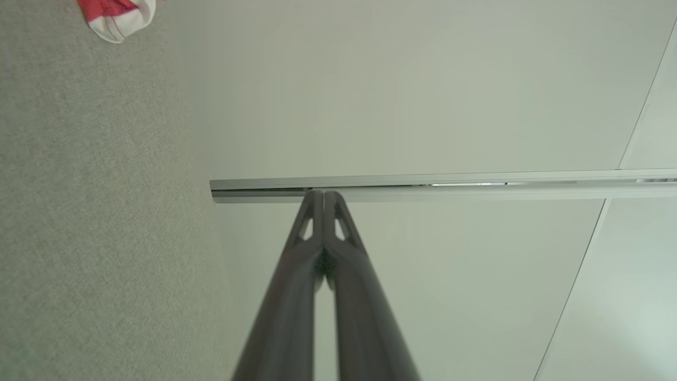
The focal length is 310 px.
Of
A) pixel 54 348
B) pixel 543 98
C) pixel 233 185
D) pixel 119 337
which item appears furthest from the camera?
pixel 233 185

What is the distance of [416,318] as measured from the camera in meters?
0.84

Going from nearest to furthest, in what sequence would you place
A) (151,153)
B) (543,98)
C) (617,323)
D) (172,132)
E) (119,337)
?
(119,337) → (151,153) → (172,132) → (543,98) → (617,323)

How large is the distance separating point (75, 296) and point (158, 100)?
0.577 feet

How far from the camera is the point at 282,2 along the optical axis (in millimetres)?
563

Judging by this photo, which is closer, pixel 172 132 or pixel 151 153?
pixel 151 153

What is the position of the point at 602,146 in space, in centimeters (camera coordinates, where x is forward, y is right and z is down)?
(64.2, 56.1, -9.3)

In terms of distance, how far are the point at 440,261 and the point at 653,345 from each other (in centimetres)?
69.0

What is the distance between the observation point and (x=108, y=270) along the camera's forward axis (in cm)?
20.3

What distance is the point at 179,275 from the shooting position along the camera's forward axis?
29.7 cm

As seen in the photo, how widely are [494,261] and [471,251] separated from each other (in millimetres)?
67

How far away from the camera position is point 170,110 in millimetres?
292

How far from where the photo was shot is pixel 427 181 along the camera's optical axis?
68.3 cm

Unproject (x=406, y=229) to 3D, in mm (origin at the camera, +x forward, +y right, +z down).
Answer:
(741, 161, 93)

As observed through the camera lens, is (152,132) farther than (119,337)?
Yes

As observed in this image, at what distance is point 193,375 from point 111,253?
0.19m

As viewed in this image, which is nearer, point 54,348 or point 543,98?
point 54,348

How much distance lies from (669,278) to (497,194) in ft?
1.75

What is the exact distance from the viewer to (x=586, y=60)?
0.57 m

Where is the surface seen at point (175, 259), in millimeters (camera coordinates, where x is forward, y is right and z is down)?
(293, -157, 67)

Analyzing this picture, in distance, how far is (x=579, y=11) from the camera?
1.770 ft

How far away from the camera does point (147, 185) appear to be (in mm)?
249
